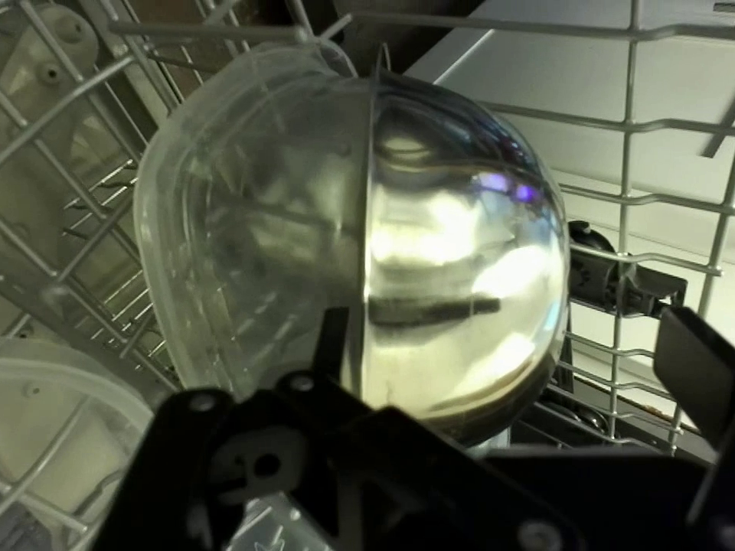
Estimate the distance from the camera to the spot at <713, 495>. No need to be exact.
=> 3 inches
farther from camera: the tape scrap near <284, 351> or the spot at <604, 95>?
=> I can't find the tape scrap in this picture.
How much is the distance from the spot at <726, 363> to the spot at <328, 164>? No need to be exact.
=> 5 inches
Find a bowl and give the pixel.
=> <465, 253>
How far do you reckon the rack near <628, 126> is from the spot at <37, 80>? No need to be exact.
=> 9 inches
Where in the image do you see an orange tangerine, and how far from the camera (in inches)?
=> The camera can't see the orange tangerine from here.
